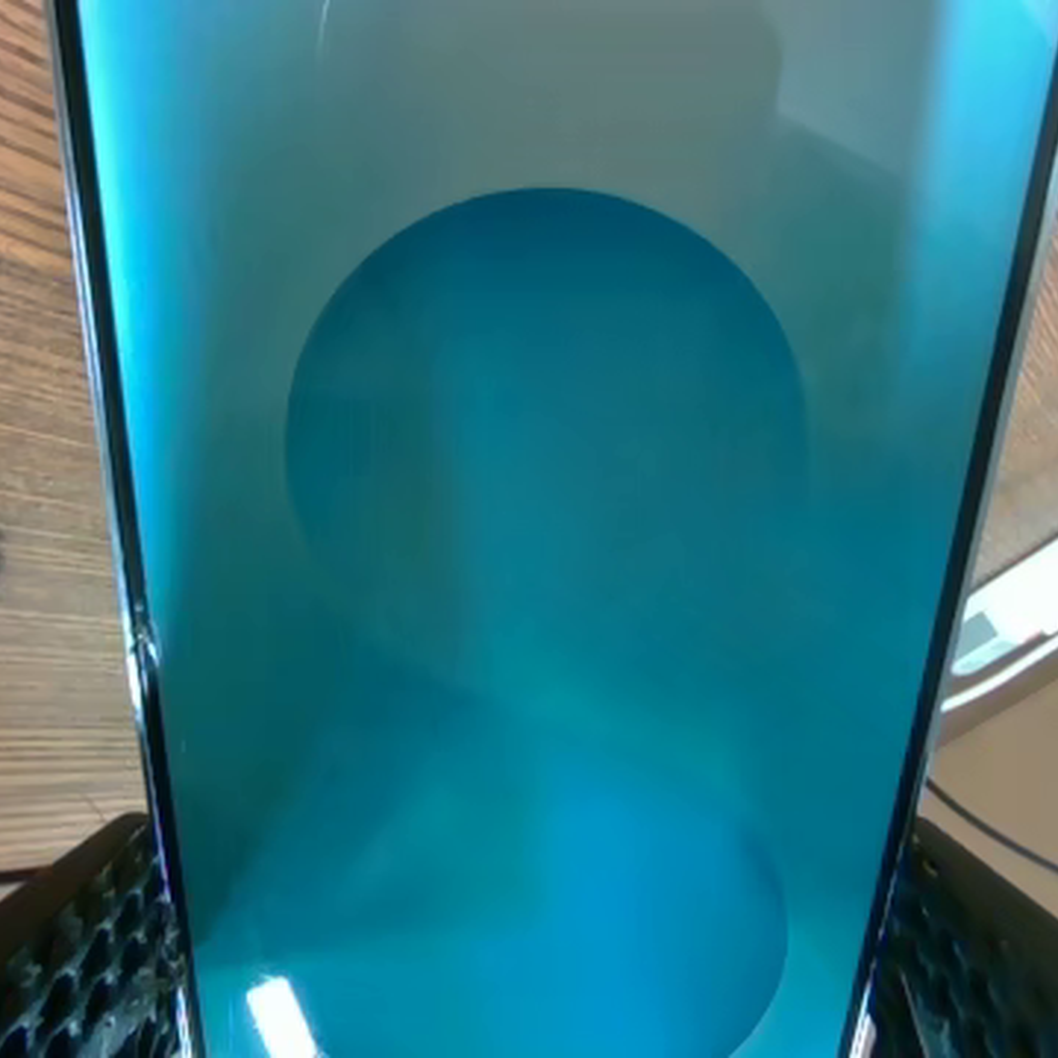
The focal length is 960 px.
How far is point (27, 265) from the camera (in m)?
0.13
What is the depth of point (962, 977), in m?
0.07
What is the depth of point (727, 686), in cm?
7.9
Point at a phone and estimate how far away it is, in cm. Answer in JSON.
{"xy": [559, 265], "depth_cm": 6.6}
